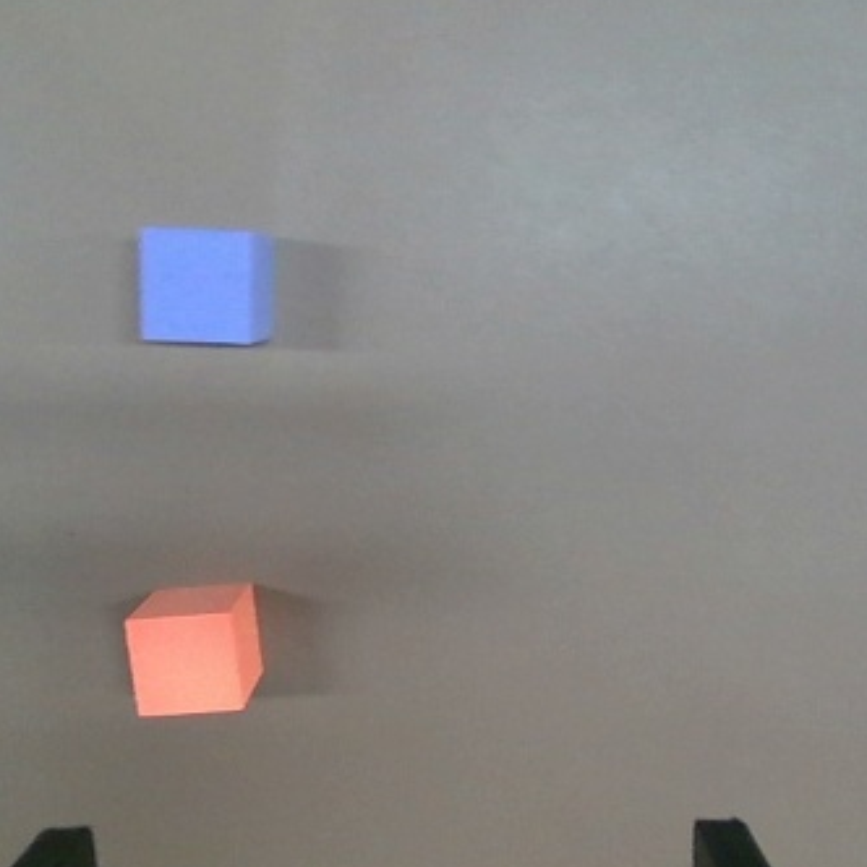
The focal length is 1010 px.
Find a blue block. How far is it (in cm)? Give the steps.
Location: (204, 278)
Endpoints: (142, 285), (272, 285)
Size in the image = 272 − 142 = 130 px
Physical size ≈ 7.0 cm
Depth = focal length × physical size / size in the image = 1010 × 7.0 / 130 = 54.4 cm
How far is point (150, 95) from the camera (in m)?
0.577
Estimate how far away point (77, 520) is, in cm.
63.1
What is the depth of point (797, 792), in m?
0.664
